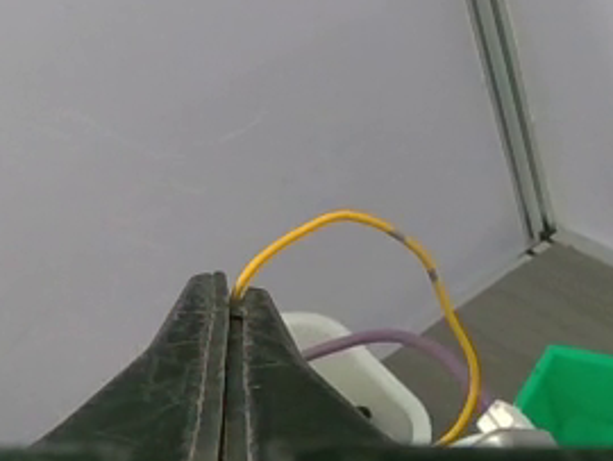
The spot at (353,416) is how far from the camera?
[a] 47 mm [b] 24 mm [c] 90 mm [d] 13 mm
[c] 90 mm
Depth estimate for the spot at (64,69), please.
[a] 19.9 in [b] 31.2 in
[b] 31.2 in
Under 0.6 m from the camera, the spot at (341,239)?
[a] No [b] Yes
[a] No
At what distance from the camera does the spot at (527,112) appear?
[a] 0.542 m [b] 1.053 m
[b] 1.053 m
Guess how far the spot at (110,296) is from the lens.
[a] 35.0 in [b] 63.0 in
[a] 35.0 in
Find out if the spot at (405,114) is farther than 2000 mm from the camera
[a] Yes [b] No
[b] No
